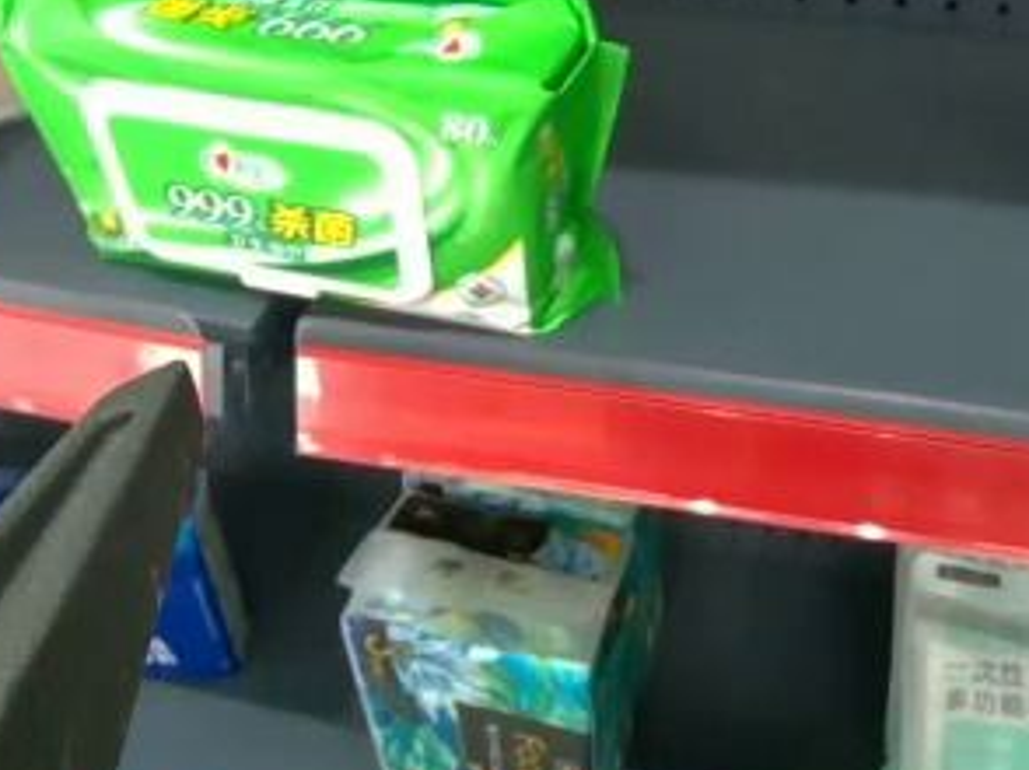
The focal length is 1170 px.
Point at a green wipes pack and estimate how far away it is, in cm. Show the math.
Location: (302, 113)
Edge pixels: (17, 91), (604, 167)
Apparent span = sqrt((604 - 17)^2 + (167 - 91)^2) = 592 px
Real span: about 19.2 cm
Depth = focal length * real span / apparent span = 1170 * 19.2 / 592 = 37.9 cm
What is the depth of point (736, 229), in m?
0.45
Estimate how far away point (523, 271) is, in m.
0.38
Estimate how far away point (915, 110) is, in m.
0.52
